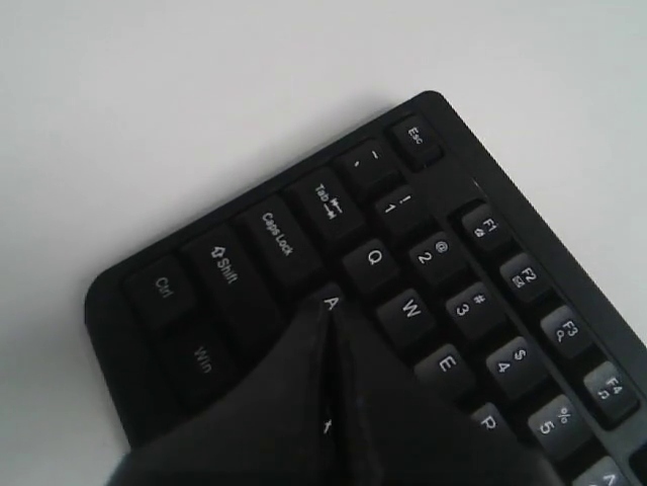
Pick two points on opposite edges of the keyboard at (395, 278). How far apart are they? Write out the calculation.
Actual span ≈ 14.8 cm
Opposite edges: (132, 256), (605, 297)
Span in pixels = sqrt((605 - 132)^2 + (297 - 256)^2) = 475 px
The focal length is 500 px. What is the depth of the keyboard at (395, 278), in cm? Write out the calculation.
Distance from the camera = focal length * actual span / span in pixels = 500 * 14.8 / 475 = 15.6 cm
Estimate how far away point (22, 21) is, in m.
0.20
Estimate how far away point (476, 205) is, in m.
0.16
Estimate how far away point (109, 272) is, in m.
0.16
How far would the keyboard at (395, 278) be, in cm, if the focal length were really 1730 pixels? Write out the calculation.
Distance from the camera = focal length * actual span / span in pixels = 1730 * 14.8 / 475 = 53.9 cm
